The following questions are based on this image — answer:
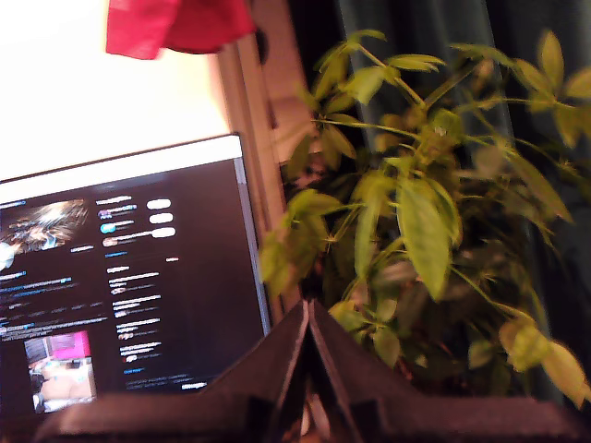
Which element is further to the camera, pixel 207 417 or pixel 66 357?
pixel 66 357

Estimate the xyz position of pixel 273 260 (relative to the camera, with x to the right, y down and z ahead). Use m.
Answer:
(-0.034, 0.049, 0.525)

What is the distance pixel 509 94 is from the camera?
533 millimetres

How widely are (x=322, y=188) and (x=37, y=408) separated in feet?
1.604

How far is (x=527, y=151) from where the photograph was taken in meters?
0.526

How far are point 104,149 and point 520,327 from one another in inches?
21.85

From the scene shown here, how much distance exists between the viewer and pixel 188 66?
1.880ft

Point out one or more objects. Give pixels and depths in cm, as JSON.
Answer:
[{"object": "red cloth", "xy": [176, 22], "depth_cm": 53.9}, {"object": "leafy green plant", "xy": [416, 222], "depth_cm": 40.5}, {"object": "large monitor", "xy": [130, 278], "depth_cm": 53.6}]

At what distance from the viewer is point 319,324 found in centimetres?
11.1

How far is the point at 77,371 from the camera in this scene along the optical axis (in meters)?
0.544

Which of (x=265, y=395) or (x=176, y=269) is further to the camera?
(x=176, y=269)

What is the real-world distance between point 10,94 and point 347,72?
0.463 m

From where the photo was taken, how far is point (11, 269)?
21.84 inches

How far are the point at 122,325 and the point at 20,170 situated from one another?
0.860 feet

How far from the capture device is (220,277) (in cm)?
52.4

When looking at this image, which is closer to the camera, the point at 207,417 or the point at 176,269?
the point at 207,417

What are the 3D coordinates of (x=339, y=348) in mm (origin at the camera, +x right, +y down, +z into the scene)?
(9, 29, 97)

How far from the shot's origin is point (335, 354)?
0.094 metres
